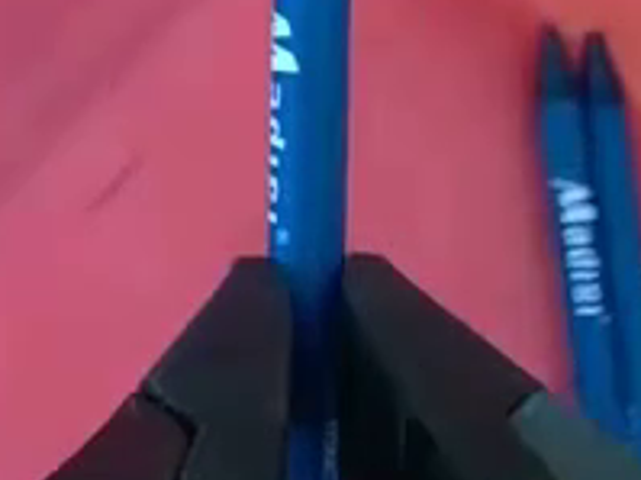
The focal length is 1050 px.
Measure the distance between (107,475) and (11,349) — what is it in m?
0.112

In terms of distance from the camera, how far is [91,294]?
17.2cm

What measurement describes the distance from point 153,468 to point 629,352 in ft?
0.420

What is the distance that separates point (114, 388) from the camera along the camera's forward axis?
17.3 cm

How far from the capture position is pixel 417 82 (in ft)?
0.596

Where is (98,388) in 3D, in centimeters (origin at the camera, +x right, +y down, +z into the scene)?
(-3.7, 2.4, 17.2)

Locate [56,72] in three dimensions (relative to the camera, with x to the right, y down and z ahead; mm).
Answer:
(-45, -28, 171)

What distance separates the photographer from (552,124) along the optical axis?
0.178m

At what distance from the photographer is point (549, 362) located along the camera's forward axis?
0.603 feet

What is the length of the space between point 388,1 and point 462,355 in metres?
0.109

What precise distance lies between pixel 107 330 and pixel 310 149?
0.286 ft

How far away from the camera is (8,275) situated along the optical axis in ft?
0.557

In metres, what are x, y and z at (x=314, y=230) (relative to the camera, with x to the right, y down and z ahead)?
(-0.001, -0.001, 0.097)

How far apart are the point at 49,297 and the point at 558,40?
0.317 feet

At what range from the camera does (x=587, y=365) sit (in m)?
0.178

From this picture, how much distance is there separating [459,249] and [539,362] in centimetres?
2.3

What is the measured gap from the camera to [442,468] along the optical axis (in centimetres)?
6.8

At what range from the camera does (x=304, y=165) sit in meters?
0.096
